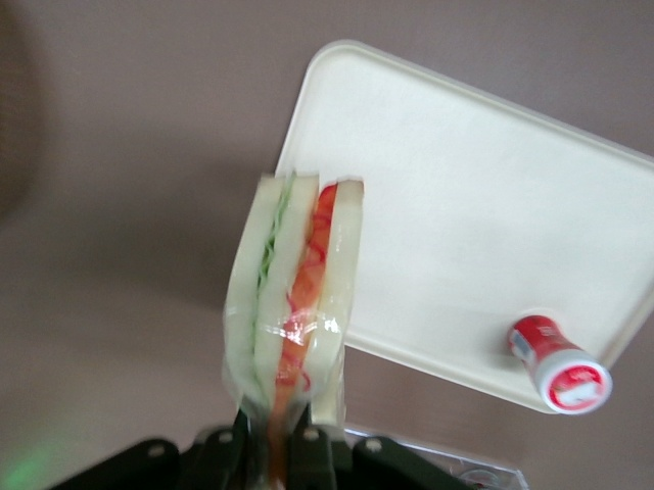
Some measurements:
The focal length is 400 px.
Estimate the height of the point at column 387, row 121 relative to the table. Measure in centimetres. 0.0 cm
